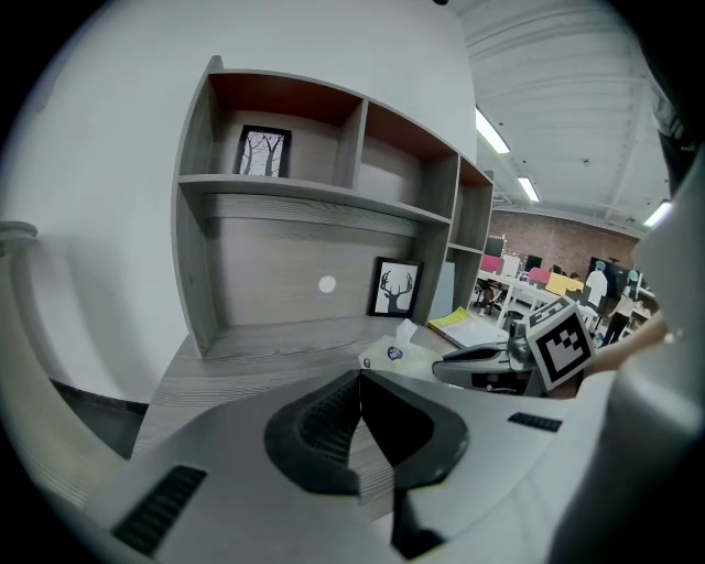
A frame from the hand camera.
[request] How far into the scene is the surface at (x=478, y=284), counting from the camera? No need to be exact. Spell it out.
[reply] two hundred fifty-five centimetres
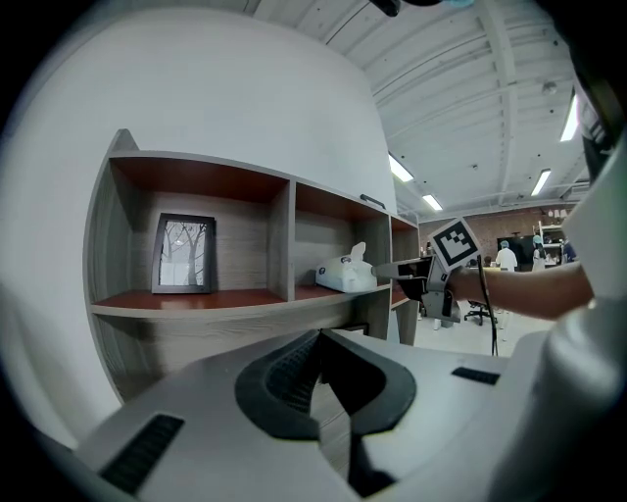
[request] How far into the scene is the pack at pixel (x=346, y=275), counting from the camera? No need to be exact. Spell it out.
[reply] twenty-nine centimetres
